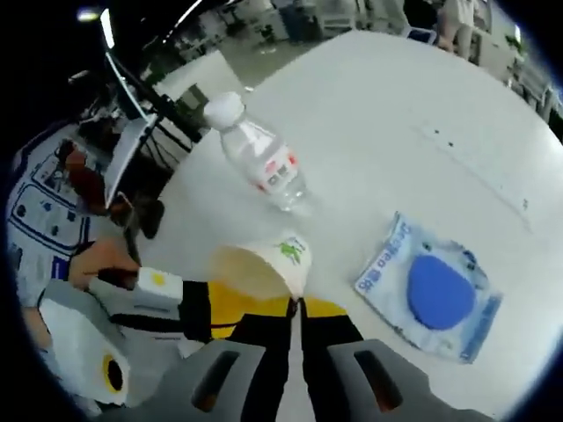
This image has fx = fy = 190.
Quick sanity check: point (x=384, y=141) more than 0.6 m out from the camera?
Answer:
no
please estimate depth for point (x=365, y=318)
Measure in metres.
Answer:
In camera coordinates, point (x=365, y=318) has a depth of 0.18 m.
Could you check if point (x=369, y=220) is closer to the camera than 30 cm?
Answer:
yes
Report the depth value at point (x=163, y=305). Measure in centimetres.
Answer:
The estimated depth of point (x=163, y=305) from the camera is 9 cm.
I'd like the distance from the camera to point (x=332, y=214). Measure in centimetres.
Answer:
Relative to the camera, point (x=332, y=214) sits at a depth of 25 cm.
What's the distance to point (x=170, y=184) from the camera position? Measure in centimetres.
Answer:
Seen from the camera, point (x=170, y=184) lies at a depth of 41 cm.
